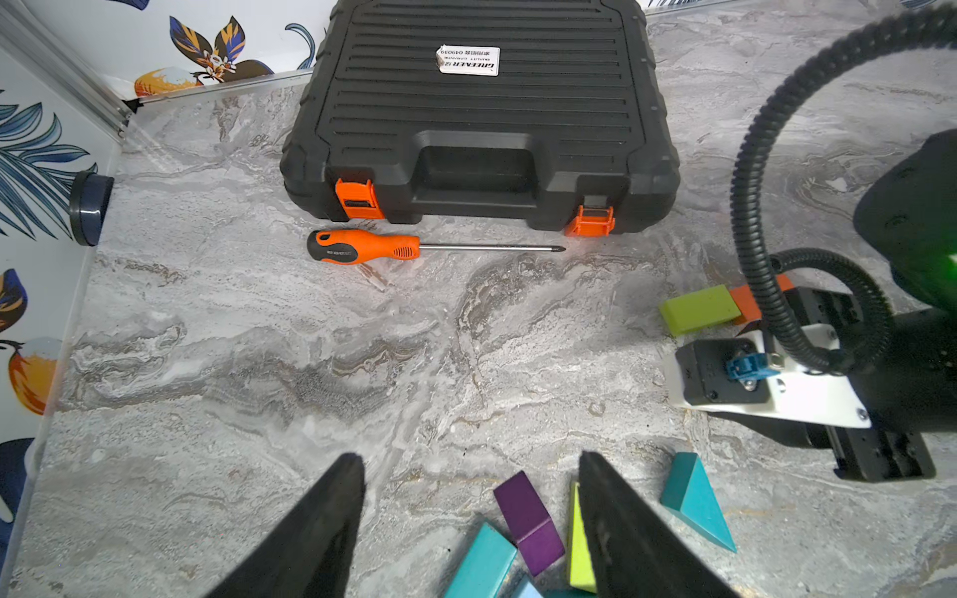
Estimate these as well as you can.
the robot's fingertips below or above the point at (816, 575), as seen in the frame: above
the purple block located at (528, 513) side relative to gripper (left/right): right
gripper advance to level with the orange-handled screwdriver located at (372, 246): 9.8 inches
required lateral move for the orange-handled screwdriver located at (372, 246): left
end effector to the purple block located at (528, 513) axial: 3.3 inches
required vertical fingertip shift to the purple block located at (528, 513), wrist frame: down: 6.4 inches
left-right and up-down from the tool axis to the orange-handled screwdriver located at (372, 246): left: 3.8 inches, down: 1.2 inches
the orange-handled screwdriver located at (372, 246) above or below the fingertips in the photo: above
